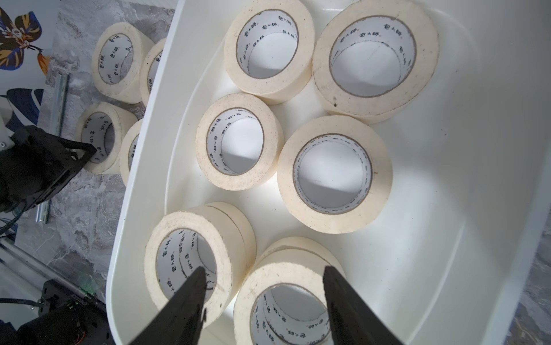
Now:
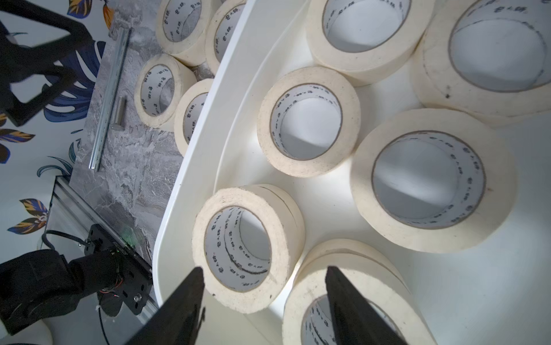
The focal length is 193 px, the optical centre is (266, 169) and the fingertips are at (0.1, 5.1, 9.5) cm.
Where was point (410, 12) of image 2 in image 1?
[299, 43]
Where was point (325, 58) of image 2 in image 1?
[243, 85]
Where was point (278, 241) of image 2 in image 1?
[220, 252]
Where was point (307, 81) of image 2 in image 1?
[232, 106]
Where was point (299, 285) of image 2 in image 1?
[243, 288]
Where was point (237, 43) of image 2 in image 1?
[161, 80]
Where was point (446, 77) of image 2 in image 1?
[332, 90]
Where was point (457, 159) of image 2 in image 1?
[357, 152]
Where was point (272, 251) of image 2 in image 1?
[217, 263]
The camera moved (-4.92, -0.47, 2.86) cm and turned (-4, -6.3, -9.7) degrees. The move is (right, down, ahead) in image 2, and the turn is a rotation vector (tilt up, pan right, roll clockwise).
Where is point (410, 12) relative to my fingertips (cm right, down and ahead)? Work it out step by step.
Same point in image 1: (299, 43)
Lens distortion: small
With the camera's turn undone = (299, 43) rotated by (4, 6.3, 9.7) degrees = (348, 28)
Shift in x = 348 − 410 = -62 px
Pixels from centre = 348 − 266 = 82 px
Depth = (focal length × move right − pixels from centre × move ahead) ÷ shift = (193 × (-4.92) − 82 × 2.86) ÷ (-62) = (-949.56 − 234.52) ÷ (-62) = -1184.08 ÷ (-62) = 19.1 cm
Right of the camera ≈ 14.3 cm
Down from the camera ≈ -14.5 cm
Offset = (right, down, depth) − fingertips = (14.3, -14.5, 19.1) − (0.1, 5.1, 9.5) = (14.2, -19.6, 9.6) cm
Would the fingertips close on that exact spot? no
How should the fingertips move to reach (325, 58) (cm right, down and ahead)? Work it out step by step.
Same point in image 1: (243, 85)
Lens distortion: small
With the camera's turn undone = (243, 85) rotated by (4, 6.3, 9.7) degrees = (280, 68)
Shift in x = 280 − 325 = -45 px
Pixels from centre = 280 − 266 = 14 px
Depth = (focal length × move right − pixels from centre × move ahead) ÷ shift = (193 × (-4.92) − 14 × 2.86) ÷ (-45) = (-949.56 − 40.04) ÷ (-45) = -989.6 ÷ (-45) = 22.0 cm
Right of the camera ≈ 6.7 cm
Down from the camera ≈ -11.8 cm
Offset = (right, down, depth) − fingertips = (6.7, -11.8, 22.0) − (0.1, 5.1, 9.5) = (6.6, -16.9, 12.5) cm
Would the fingertips close on that exact spot? no
